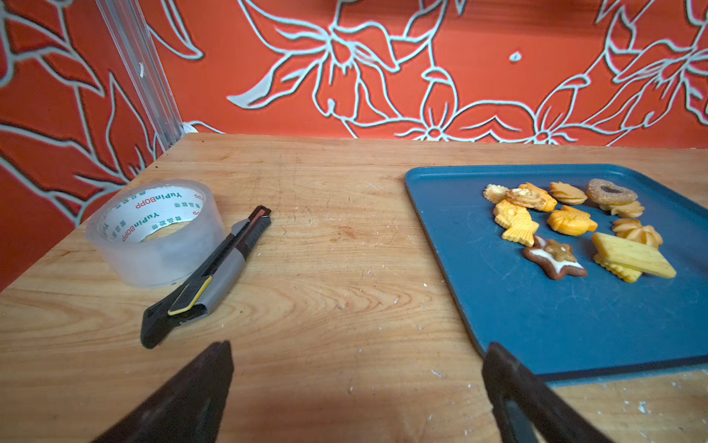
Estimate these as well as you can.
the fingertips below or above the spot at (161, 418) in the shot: above
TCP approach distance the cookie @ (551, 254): 0.13 meters
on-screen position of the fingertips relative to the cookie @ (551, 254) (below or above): below
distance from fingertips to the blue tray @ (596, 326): 0.22 meters
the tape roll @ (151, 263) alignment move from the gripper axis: left: 0.17 meters, down: 0.03 meters
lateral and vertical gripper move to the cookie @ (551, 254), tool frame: right: 0.19 meters, down: 0.05 meters
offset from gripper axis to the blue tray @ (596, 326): right: 0.19 meters, down: 0.08 meters
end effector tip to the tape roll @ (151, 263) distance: 0.20 meters
